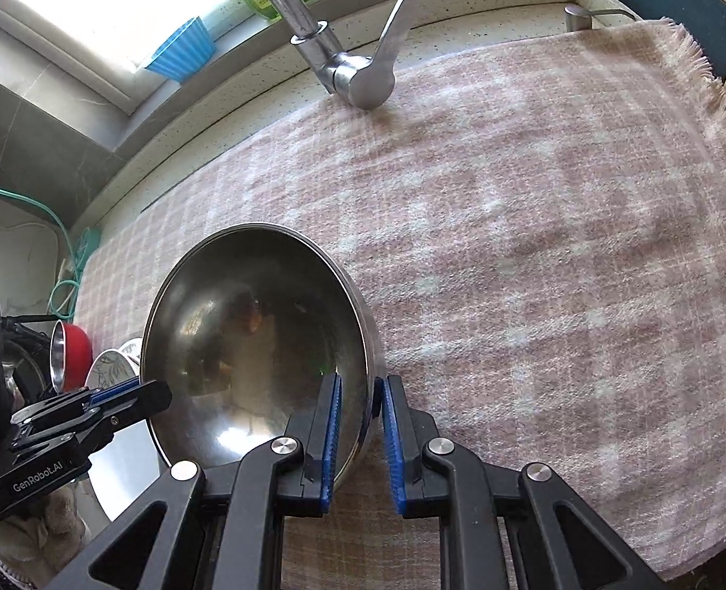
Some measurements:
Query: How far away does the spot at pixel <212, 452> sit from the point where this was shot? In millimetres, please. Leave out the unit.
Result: 158
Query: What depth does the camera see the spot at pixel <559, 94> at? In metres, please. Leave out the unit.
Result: 0.183
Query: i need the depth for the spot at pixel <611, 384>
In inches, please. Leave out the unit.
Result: 5.3
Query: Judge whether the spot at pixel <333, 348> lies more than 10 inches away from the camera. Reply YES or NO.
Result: NO.
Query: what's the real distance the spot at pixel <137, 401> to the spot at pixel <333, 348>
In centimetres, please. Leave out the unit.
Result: 11.5
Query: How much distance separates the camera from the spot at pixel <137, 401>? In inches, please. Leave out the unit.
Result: 5.5
